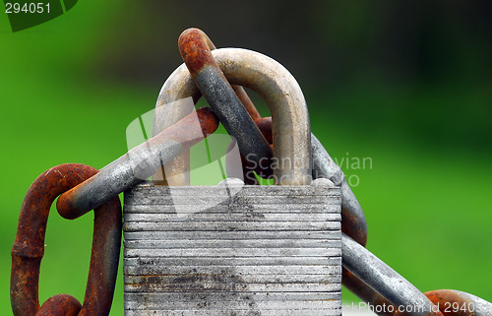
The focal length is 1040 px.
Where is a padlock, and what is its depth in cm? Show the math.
Pixel: (239, 223)
Edges: (194, 314), (300, 92)
Apparent size = √((300 - 194)² + (314 - 92)²) = 246 px
Real size ≈ 4.6 cm
Depth = focal length · real size / apparent size = 1040 · 4.6 / 246 = 19.4 cm
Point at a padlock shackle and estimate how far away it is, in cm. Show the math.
Pixel: (274, 97)
Edges: (181, 66), (309, 145)
Apparent size = √((309 - 181)² + (145 - 66)²) = 150 px
Real size ≈ 3.0 cm
Depth = focal length · real size / apparent size = 1040 · 3.0 / 150 = 20.8 cm
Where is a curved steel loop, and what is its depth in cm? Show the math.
Pixel: (137, 164)
Edges: (58, 212), (214, 115)
Apparent size = √((214 - 58)² + (212 - 115)²) = 184 px
Real size ≈ 3.5 cm
Depth = focal length · real size / apparent size = 1040 · 3.5 / 184 = 19.8 cm
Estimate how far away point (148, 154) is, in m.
0.198
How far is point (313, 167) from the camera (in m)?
0.215
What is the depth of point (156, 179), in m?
0.203
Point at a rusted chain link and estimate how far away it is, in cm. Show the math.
Pixel: (35, 248)
Edges: (59, 313), (69, 163)
Apparent size = √((69 - 59)² + (313 - 163)²) = 150 px
Real size ≈ 2.9 cm
Depth = focal length · real size / apparent size = 1040 · 2.9 / 150 = 20.1 cm
